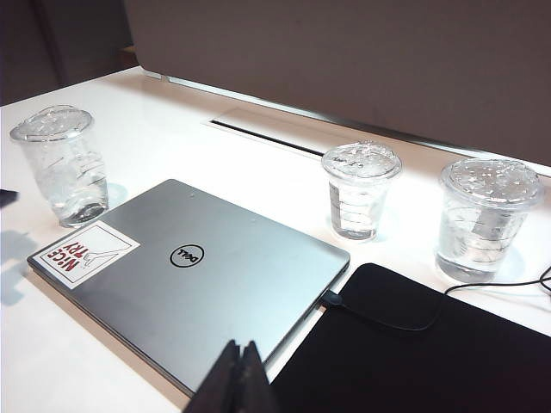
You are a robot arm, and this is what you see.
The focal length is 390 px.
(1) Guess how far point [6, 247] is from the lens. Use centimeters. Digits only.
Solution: 52.1
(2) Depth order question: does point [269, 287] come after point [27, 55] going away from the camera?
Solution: no
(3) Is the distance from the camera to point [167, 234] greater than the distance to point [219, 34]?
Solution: no
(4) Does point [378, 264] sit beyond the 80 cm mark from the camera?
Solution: no
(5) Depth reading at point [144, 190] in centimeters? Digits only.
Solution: 63.1
